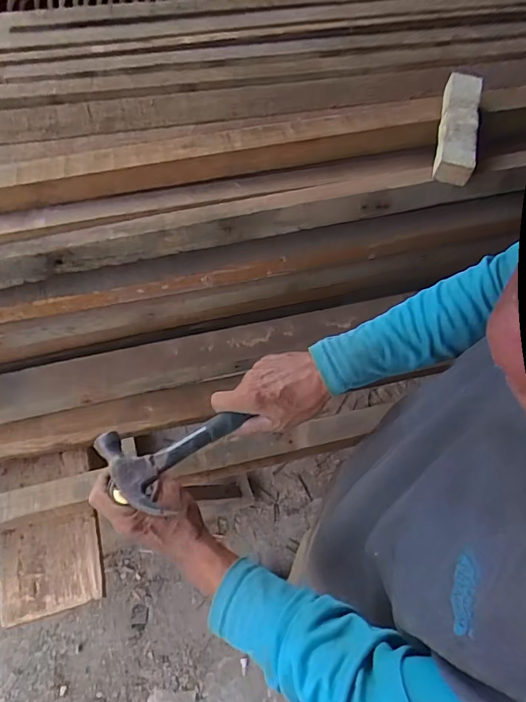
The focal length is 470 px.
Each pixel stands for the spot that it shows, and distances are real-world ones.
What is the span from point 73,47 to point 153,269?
0.550 metres

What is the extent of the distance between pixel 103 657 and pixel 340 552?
3.271 ft

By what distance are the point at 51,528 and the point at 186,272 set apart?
40.2 centimetres

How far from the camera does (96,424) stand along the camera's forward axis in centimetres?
67.9

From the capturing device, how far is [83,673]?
117.2 cm

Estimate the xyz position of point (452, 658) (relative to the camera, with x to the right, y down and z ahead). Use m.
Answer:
(0.108, 0.175, 0.266)

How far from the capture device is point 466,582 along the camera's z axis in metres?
0.274

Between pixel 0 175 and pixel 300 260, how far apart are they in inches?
17.21

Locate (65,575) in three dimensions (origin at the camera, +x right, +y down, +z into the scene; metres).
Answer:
(-0.263, 0.299, 0.621)

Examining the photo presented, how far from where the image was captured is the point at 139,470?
1.571 ft

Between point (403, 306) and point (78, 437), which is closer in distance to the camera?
point (403, 306)

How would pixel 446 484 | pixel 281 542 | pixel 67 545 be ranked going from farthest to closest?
1. pixel 281 542
2. pixel 67 545
3. pixel 446 484

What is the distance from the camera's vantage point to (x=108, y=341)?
73.7 cm

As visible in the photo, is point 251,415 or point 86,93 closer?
point 251,415

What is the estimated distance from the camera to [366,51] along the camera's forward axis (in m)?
0.947

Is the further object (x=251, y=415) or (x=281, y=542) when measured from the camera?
(x=281, y=542)

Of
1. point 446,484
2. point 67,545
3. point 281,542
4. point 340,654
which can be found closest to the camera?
point 446,484

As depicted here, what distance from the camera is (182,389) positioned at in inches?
28.20

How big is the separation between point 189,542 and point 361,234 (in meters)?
0.484

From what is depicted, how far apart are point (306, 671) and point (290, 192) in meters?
0.579

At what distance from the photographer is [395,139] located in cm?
74.7

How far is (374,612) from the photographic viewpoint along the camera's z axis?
1.478ft

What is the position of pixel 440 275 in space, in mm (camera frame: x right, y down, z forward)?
(296, -125, 776)
